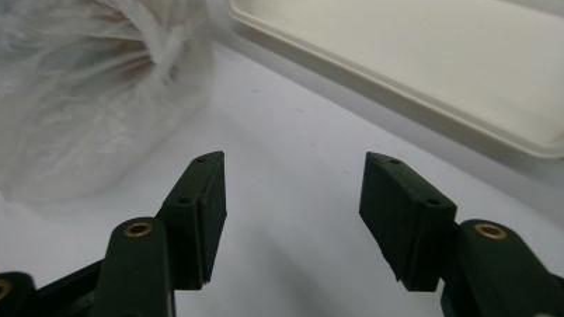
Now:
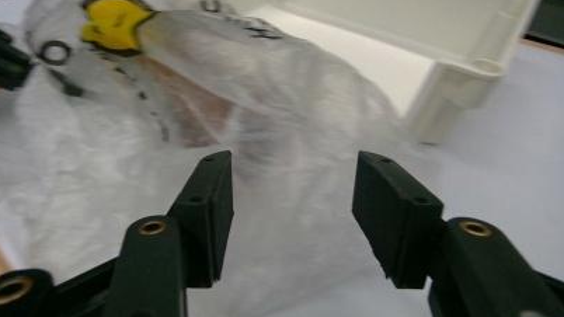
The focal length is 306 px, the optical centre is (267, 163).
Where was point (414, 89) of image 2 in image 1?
[550, 66]
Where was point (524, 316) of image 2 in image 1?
on the gripper
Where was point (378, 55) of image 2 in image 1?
[487, 17]
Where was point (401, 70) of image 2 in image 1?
[526, 39]
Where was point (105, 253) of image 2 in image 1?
hidden
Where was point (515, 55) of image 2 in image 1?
out of view
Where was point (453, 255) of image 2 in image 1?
on the gripper
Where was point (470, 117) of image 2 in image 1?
out of view
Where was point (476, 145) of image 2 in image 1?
out of view
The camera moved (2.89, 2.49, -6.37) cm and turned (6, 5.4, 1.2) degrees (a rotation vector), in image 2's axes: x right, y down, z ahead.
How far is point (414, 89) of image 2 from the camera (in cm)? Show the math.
Match in image 1: (550, 66)
Lens distortion: small
Corrected for the turn = (550, 66) rotated by (-6, -5.4, -1.2) degrees = (493, 101)
Disparity in x = 493 - 414 = 79 px
Pixels from centre = 493 - 267 = 226 px
Depth = (focal length × move right - pixels from centre × move ahead) / disparity = (306 × 2.89 - 226 × (-6.37)) / 79 = (884.34 - (-1439.62)) / 79 = 2323.96 / 79 = 29.4 cm
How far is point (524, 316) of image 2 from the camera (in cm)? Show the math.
Match in image 1: it moves with the camera, so can't triangulate
Depth ≈ 4.5 cm
